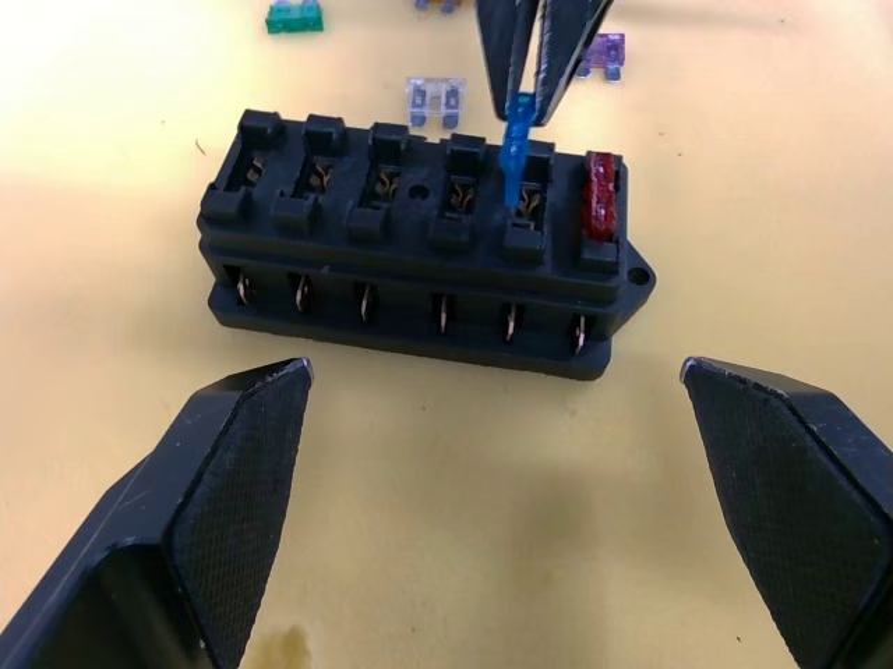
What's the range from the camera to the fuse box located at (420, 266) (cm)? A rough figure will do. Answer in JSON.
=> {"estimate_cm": 11}
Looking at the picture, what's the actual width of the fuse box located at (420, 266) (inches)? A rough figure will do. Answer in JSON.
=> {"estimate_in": 2}
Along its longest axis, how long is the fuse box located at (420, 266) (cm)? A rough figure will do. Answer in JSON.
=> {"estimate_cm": 10}
